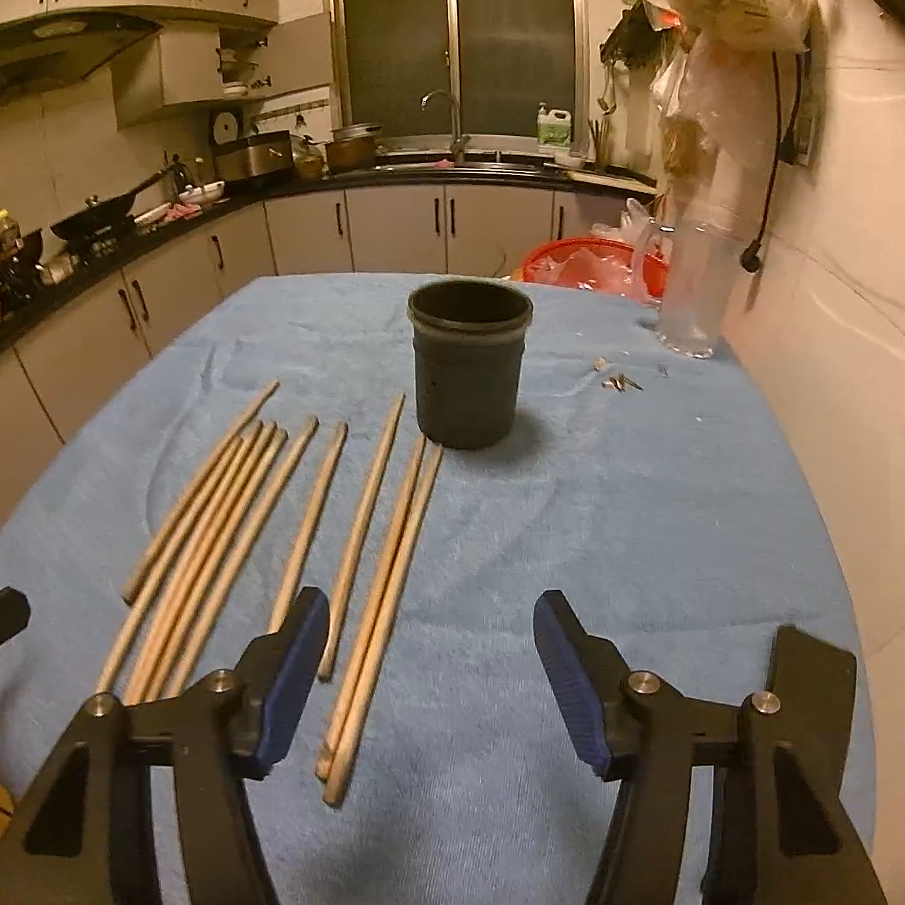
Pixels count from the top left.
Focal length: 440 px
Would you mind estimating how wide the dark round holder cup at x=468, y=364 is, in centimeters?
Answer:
7.0 cm.
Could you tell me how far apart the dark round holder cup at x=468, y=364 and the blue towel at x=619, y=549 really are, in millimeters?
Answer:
145 mm.
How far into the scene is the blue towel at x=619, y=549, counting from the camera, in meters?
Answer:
0.245 m.
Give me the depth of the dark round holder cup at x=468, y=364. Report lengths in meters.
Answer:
0.256 m.
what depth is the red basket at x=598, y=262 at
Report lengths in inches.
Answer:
26.6 in.
